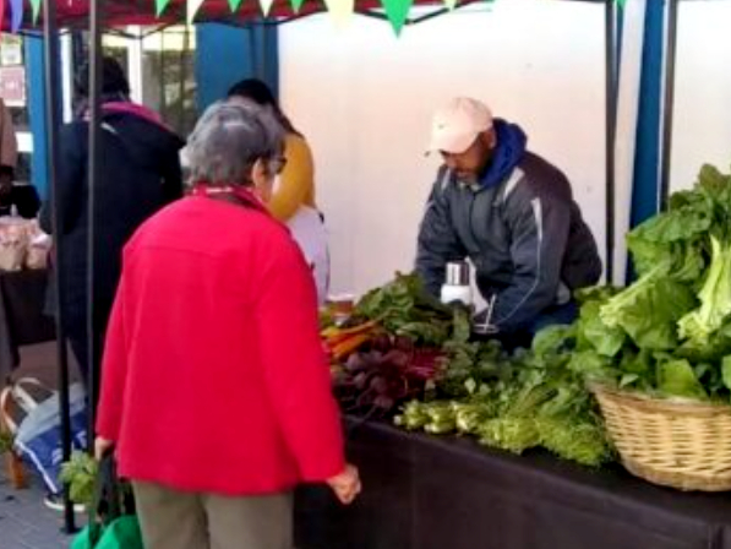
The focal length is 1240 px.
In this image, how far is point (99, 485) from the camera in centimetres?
324

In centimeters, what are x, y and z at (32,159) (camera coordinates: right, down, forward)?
(-332, -114, 1226)

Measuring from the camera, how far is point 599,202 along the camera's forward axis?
7.40m

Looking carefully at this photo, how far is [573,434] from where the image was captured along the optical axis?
2.93 meters

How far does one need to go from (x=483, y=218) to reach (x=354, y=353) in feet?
2.58

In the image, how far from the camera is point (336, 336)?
364 cm

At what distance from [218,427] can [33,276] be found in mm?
3066

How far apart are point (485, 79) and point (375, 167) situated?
121 cm

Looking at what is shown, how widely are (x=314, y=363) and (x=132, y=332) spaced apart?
0.48 m

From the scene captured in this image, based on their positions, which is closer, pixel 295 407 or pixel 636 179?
pixel 295 407

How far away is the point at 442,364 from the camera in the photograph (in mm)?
3469

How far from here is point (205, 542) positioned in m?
3.09

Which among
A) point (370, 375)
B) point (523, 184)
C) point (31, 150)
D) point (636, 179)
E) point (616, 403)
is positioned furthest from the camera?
point (31, 150)

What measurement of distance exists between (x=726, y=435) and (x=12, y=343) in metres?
3.78

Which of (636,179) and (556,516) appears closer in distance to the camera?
(556,516)

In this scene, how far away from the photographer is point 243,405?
111 inches

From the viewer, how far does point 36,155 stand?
39.5 ft

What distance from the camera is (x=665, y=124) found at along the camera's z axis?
558cm

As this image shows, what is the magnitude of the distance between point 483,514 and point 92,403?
1.84 m

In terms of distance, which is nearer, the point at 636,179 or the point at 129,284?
the point at 129,284

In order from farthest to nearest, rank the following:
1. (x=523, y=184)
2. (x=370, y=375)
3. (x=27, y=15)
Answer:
(x=27, y=15) > (x=523, y=184) > (x=370, y=375)

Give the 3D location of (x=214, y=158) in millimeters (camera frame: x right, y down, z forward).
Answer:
(-348, -267, 2852)

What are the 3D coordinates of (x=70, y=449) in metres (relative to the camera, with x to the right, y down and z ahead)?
(-1.13, 0.67, 4.71)
